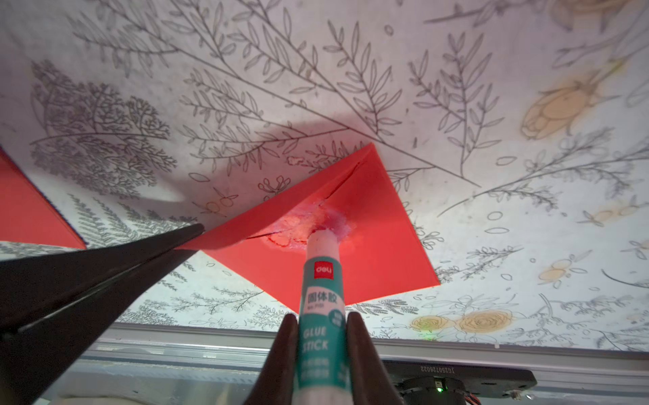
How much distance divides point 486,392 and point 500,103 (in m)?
0.309

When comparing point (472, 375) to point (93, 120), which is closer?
point (93, 120)

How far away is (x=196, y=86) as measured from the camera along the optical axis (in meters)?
0.085

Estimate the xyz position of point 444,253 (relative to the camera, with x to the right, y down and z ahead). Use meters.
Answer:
(0.082, 0.034, 0.151)

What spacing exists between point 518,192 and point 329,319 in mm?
114

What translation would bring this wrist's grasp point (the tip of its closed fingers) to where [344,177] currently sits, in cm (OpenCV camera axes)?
(1.1, -6.0, 1.2)

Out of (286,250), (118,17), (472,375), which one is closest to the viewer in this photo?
(118,17)

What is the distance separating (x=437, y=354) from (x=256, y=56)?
310 mm

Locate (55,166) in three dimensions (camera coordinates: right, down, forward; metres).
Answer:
(-0.127, -0.014, 0.108)

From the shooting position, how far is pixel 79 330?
0.082 m

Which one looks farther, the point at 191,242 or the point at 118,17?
the point at 191,242

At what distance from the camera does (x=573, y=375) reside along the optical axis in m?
0.234

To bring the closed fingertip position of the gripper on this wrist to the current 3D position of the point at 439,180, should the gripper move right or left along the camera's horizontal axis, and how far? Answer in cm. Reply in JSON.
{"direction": "right", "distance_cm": 5.8}

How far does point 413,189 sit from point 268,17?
93mm

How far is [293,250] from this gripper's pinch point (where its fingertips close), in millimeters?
57

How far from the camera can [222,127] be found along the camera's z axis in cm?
9.6

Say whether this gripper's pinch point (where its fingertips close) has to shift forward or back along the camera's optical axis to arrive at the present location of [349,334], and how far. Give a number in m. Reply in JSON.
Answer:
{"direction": "back", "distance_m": 0.021}

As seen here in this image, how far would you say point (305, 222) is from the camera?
125 millimetres

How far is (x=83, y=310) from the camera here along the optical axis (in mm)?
84

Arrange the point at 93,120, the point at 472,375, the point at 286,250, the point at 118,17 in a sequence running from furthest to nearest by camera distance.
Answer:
the point at 472,375, the point at 286,250, the point at 93,120, the point at 118,17

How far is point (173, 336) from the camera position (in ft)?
0.832

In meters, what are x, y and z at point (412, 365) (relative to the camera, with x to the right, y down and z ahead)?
(0.096, 0.162, 0.237)

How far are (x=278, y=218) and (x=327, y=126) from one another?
49 millimetres

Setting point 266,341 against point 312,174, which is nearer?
point 312,174

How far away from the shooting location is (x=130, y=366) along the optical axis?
0.288 m

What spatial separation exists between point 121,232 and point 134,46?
0.113m

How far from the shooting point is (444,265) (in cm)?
16.0
